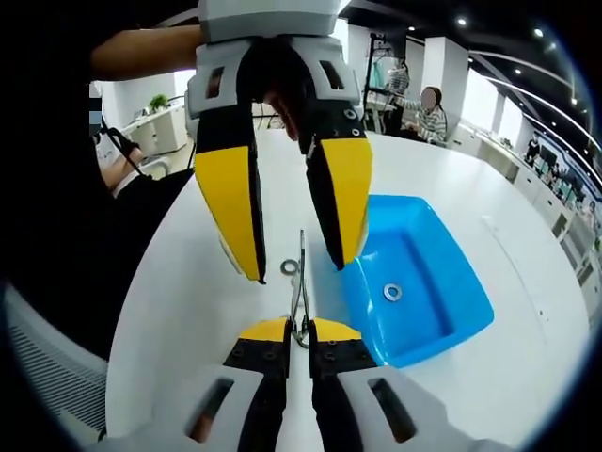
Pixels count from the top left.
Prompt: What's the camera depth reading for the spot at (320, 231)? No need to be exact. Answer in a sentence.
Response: The spot at (320, 231) is at a depth of 24 centimetres.

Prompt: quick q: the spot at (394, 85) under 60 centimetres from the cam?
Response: No

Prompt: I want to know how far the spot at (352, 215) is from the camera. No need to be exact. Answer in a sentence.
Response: The z-distance from the camera to the spot at (352, 215) is 7 centimetres.

